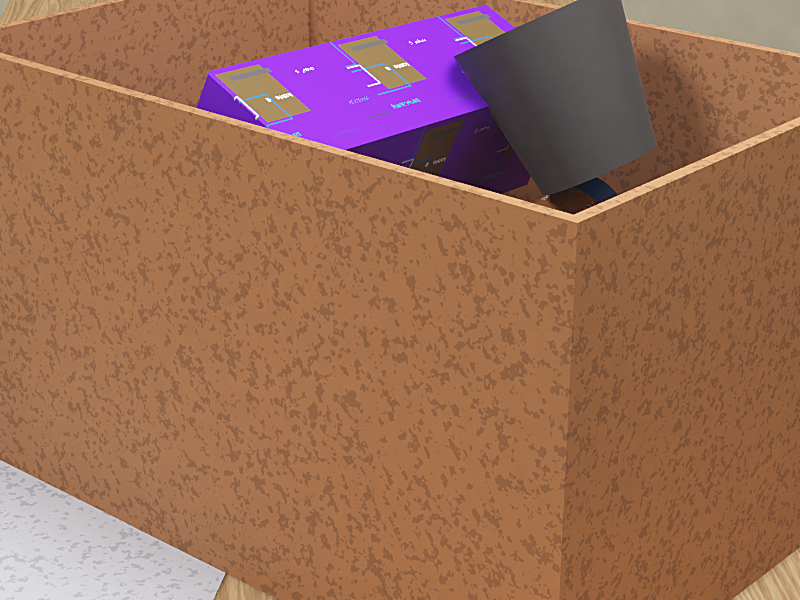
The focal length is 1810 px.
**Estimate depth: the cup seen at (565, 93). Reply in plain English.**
The camera sees the cup seen at (565, 93) at a depth of 0.825 meters.

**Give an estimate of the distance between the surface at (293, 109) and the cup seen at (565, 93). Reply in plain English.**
The straight-line distance between the surface at (293, 109) and the cup seen at (565, 93) is 0.127 meters.

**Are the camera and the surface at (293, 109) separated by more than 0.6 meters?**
Yes.

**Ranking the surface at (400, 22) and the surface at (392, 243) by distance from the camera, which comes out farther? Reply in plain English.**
For the surface at (400, 22) versus the surface at (392, 243), the deeper object is the surface at (400, 22).

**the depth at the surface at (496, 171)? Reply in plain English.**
The surface at (496, 171) is at a depth of 0.906 meters.

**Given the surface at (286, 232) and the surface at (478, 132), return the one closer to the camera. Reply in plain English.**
Out of the surface at (286, 232) and the surface at (478, 132), closest to the camera is the surface at (286, 232).

